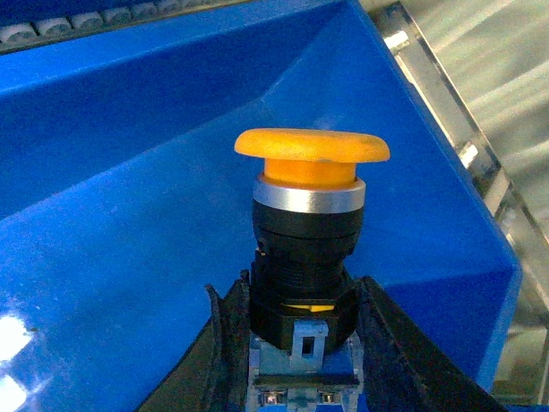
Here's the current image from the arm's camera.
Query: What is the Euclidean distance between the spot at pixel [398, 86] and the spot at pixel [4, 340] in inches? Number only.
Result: 15.3
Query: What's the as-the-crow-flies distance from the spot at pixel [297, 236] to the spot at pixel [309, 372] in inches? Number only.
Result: 1.4
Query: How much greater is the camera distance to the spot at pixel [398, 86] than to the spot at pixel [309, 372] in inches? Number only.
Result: 10.1
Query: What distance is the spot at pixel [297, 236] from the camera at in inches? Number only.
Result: 3.2
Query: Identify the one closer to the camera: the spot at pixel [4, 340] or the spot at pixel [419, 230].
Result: spot at pixel [4, 340]
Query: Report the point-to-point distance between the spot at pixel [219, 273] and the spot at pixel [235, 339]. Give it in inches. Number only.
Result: 11.3
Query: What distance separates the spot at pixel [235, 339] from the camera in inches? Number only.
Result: 3.0
